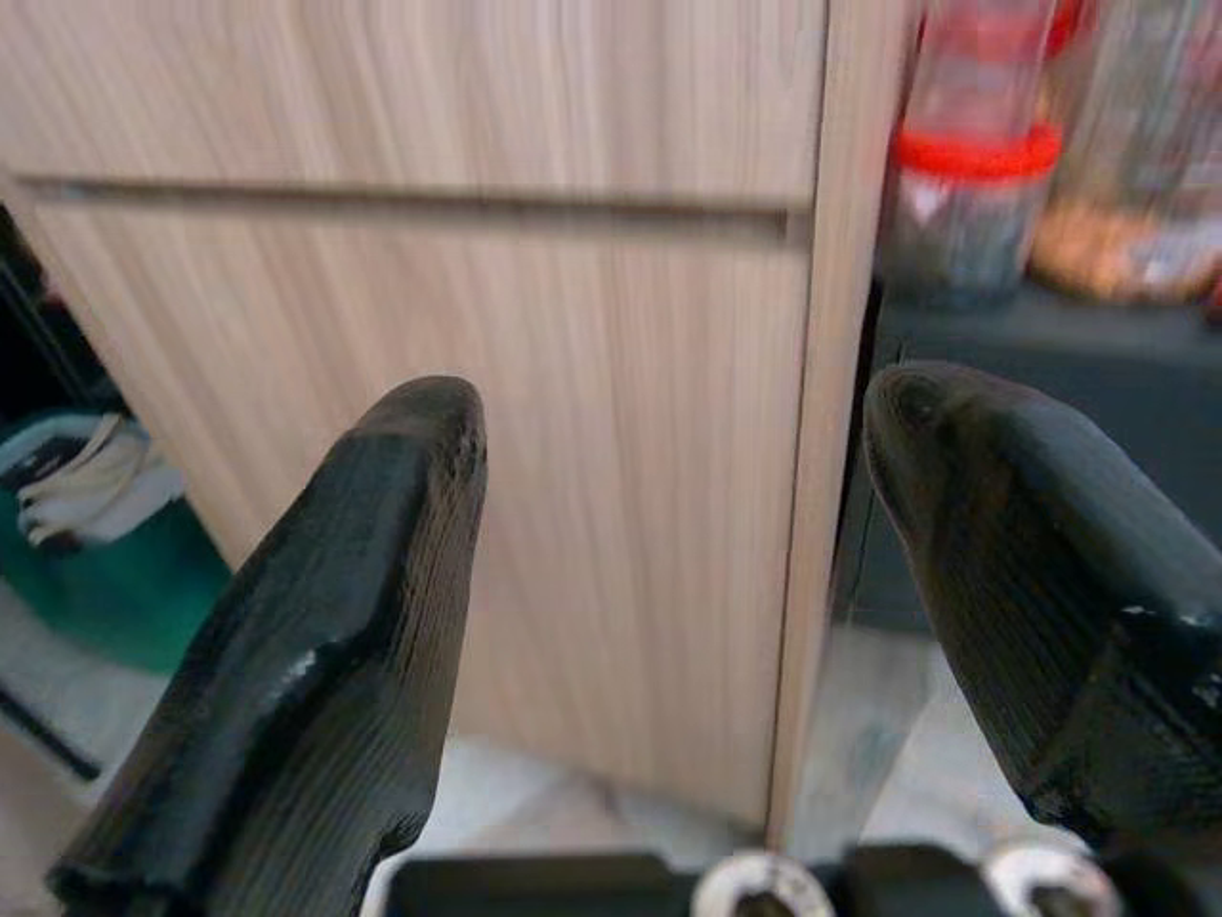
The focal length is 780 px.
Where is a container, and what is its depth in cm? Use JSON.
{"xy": [969, 199], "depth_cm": 48.4}
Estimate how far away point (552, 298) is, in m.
0.405
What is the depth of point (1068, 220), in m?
0.525
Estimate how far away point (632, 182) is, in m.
0.346
